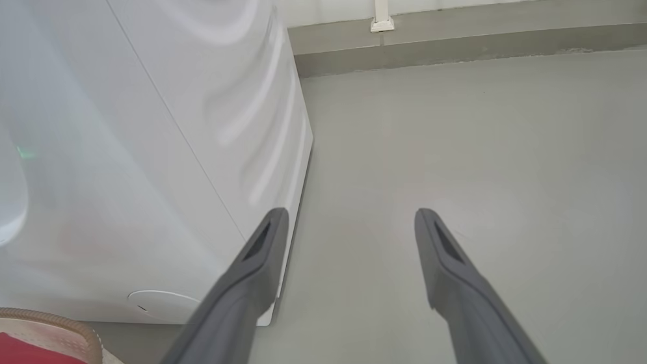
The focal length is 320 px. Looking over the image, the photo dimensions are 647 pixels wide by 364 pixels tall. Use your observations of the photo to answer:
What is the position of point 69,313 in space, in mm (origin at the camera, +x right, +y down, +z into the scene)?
(-380, 197, 478)

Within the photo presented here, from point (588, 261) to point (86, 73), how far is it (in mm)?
627

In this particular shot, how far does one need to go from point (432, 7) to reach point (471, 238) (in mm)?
937

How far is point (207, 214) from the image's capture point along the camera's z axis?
307mm

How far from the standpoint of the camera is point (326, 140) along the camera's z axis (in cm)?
79.1

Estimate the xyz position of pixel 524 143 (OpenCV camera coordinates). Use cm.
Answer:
(43.0, -8.3, 66.1)

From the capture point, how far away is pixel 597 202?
523 millimetres

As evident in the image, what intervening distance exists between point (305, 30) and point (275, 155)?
2.658ft

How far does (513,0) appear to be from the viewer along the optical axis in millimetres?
1060

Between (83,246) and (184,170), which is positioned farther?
(83,246)

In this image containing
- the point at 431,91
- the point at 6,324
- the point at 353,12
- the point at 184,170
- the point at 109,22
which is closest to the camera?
the point at 109,22

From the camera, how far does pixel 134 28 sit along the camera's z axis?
8.98 inches

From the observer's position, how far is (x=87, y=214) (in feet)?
0.937

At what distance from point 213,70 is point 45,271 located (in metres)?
0.312

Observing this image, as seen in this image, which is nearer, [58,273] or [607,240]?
[58,273]

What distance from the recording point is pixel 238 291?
0.074 metres

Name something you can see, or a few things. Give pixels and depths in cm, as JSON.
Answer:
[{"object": "washing machine", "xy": [120, 127], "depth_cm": 21.7}]

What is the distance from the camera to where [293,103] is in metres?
0.620
